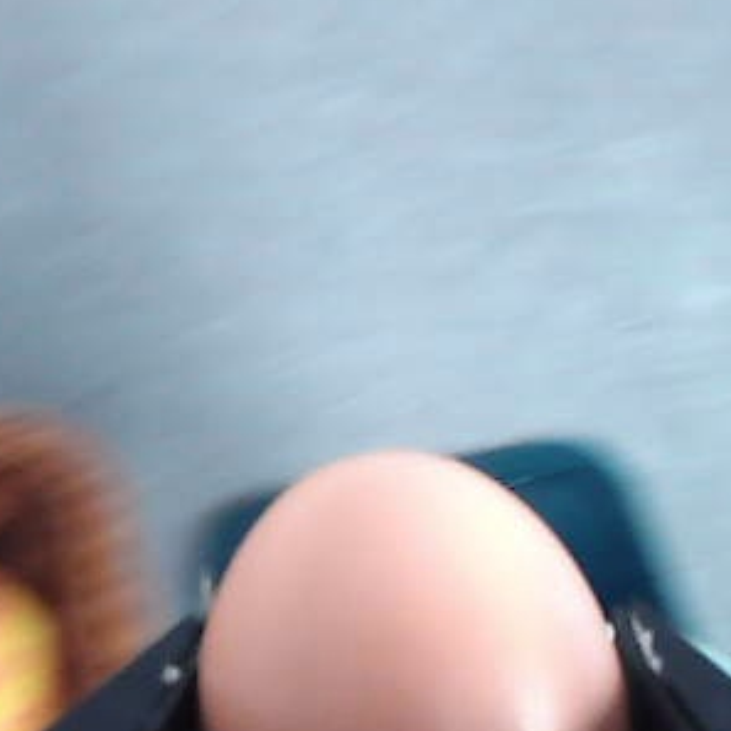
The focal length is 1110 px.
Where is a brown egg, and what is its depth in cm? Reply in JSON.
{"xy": [414, 724], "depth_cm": 9.6}
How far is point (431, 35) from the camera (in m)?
0.53
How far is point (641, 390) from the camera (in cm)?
46.0
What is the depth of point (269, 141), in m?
0.46
